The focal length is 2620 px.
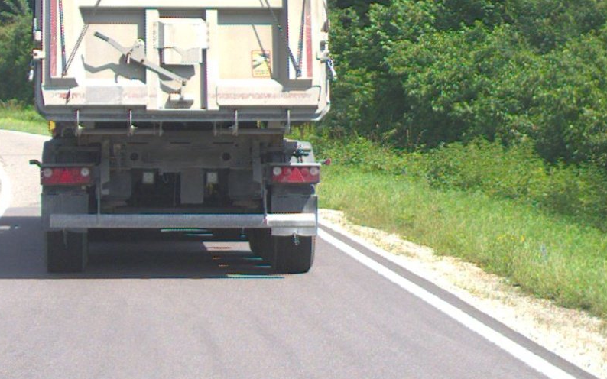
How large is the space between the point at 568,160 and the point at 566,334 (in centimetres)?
2563

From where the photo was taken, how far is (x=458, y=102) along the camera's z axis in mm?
52053

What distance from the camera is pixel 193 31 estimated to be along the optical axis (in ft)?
71.9

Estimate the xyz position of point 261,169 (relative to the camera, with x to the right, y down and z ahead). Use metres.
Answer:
(-0.36, -0.17, 22.65)

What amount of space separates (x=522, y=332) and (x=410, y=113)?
44805mm

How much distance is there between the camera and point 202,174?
22635 mm

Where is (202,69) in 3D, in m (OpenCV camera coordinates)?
(-0.84, -1.00, 21.92)

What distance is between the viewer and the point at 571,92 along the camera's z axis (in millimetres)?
41490

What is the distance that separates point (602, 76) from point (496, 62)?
397 inches

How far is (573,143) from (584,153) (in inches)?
14.5

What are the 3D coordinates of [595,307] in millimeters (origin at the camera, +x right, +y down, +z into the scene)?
(2312, 931, 20806)

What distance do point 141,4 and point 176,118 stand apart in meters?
1.01

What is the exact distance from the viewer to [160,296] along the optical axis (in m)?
20.4

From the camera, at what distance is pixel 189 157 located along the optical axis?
22559 millimetres

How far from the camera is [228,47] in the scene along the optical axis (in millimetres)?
21920

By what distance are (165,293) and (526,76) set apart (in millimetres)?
29290

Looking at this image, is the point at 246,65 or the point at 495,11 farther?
the point at 495,11

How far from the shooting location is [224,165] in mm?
22558

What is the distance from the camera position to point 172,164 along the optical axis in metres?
22.4

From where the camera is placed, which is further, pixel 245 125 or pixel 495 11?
pixel 495 11
